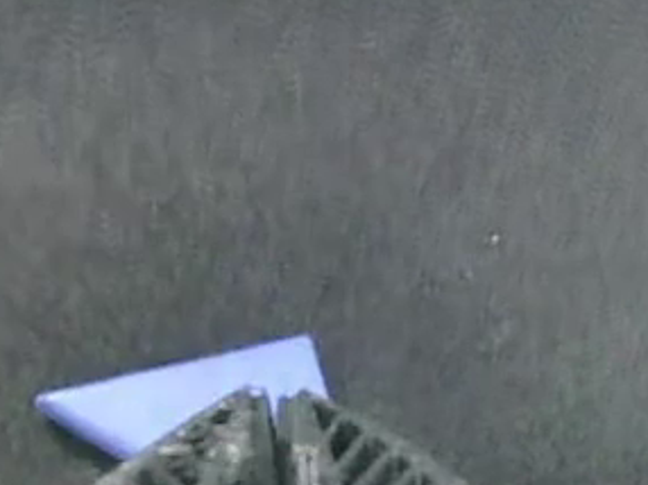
[request] Less than 360 mm between the lens and the violet triangle at (168,397)?
[reply] Yes
[request] Work out how far point (427,125) is from the camera's viewpoint. Use millimeters. A rough figure will do.
[reply] 216
[request] Is the camera more than 440 mm away from point (640,479)?
[reply] No
[request] Distance from camera: which is greater, point (60,397) or point (164,53)?
[reply] point (164,53)
[request] Camera distance of point (107,191) in millimeters? A rough figure will do.
[reply] 197
[request] distance camera point (397,363)
Use millimeters. A rough figure will do.
[reply] 193
[request] Depth of point (461,105) from the viewer in millimeters? A rough figure will do.
[reply] 220
